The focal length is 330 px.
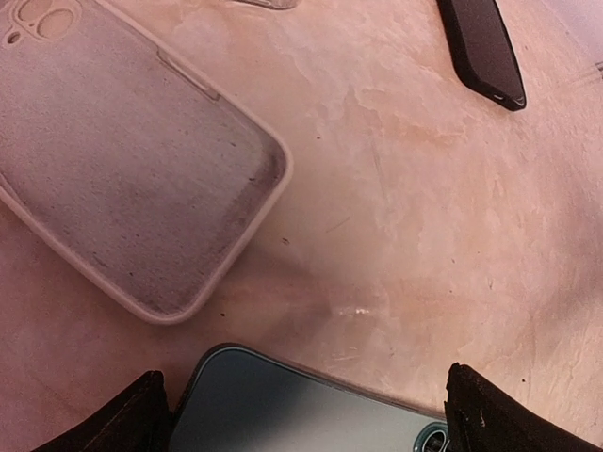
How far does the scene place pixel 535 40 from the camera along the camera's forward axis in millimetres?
268

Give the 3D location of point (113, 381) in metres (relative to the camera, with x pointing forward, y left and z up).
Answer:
(0.091, 0.064, -0.052)

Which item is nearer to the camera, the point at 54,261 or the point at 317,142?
the point at 54,261

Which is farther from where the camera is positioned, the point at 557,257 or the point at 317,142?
the point at 557,257

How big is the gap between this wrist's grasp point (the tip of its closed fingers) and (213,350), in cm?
3.5

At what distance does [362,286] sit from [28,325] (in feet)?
0.42

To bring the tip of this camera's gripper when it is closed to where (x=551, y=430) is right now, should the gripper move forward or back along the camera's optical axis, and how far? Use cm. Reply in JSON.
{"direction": "back", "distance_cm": 4.5}

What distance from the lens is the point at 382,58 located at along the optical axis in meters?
0.15

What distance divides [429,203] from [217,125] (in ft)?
0.34

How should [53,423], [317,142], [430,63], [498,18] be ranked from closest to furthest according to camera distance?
[53,423] < [317,142] < [430,63] < [498,18]

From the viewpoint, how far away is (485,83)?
0.18m

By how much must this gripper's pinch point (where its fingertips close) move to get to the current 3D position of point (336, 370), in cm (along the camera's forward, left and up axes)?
(3.0, -1.2, -0.7)

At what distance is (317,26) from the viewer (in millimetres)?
141

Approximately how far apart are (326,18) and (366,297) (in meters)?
0.13

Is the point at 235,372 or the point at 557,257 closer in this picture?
the point at 235,372

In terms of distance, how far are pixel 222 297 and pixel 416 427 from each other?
11.6cm

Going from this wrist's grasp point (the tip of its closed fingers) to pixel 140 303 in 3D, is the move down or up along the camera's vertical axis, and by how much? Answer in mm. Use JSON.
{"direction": "up", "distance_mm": 26}

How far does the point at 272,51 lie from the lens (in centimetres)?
12.9

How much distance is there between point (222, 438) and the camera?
102mm

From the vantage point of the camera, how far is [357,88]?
14.5 cm

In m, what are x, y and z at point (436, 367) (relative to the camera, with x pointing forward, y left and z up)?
(0.146, -0.066, -0.070)

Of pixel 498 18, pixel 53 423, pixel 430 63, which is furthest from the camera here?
pixel 498 18

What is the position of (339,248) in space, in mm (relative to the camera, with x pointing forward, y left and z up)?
(131, -15, -9)

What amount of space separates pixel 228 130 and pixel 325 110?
4.5cm

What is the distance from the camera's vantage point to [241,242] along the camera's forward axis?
0.11 meters

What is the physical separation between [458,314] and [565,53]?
0.45m

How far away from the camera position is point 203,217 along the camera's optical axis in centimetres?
10.8
